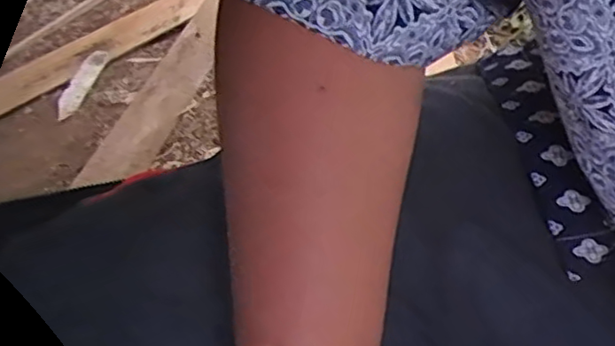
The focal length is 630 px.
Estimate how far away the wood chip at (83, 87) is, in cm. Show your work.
Edges: (102, 50), (58, 120)
Physical size ≈ 9.0 cm
Size in pixels = √((102 - 58)² + (120 - 50)²) = 83 px
Depth = focal length · physical size / size in pixels = 630 · 9.0 / 83 = 68.3 cm
